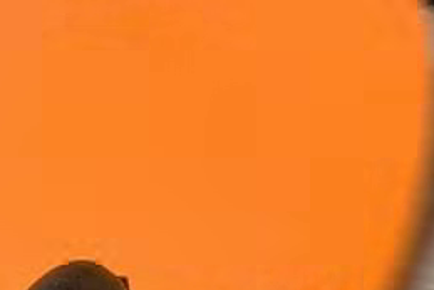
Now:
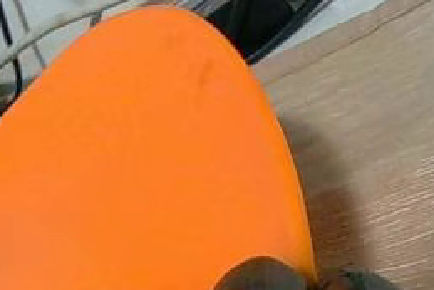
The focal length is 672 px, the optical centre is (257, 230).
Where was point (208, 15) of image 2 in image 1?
out of view
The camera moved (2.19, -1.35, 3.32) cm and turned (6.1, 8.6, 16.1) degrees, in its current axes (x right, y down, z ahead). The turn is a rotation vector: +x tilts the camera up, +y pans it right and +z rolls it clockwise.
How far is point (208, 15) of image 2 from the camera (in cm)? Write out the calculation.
In image 1: out of view, so can't triangulate
Estimated depth ≈ 36.4 cm
